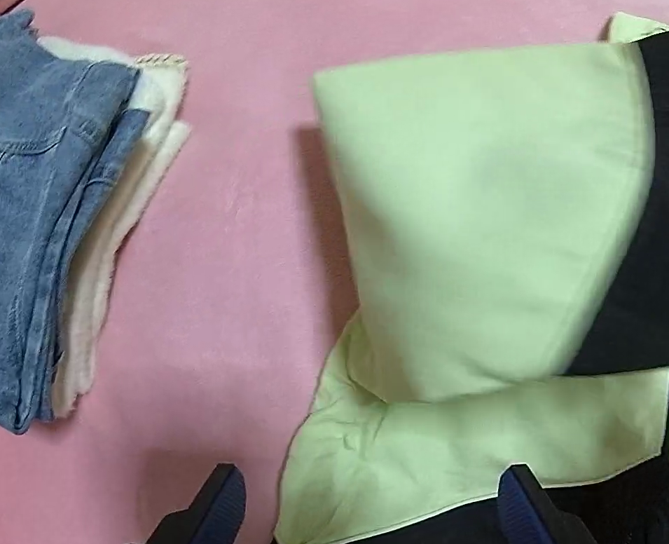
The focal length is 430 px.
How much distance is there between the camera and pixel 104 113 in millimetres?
236

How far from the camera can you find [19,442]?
0.25 meters

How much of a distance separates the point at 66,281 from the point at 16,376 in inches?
2.78

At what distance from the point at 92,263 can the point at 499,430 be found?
299 mm

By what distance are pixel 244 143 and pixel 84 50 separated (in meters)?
0.20

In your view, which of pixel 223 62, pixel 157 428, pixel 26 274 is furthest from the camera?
pixel 223 62

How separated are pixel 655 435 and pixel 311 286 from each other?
11.28 inches

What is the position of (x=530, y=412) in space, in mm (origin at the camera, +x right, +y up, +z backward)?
(130, -89, -253)

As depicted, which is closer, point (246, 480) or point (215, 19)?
point (246, 480)

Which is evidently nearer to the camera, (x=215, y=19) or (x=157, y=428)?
(x=157, y=428)

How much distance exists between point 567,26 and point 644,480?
1.498 feet

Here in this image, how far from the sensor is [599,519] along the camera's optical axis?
23.3cm

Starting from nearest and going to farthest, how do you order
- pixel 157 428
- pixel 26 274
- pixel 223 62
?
pixel 26 274
pixel 157 428
pixel 223 62

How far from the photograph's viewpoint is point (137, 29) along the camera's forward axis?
36.3 centimetres

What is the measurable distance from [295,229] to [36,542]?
0.32 meters

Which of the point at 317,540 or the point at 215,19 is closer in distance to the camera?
the point at 317,540

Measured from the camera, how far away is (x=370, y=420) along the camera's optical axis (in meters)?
0.26

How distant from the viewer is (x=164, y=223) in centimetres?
30.0

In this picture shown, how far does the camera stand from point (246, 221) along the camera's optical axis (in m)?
0.30

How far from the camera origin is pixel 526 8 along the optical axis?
37.8 cm

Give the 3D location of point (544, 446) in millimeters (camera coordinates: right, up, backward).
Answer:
(141, -112, -248)

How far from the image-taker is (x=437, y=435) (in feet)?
0.83

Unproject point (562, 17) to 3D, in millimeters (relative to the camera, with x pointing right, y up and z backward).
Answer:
(241, 304, -378)
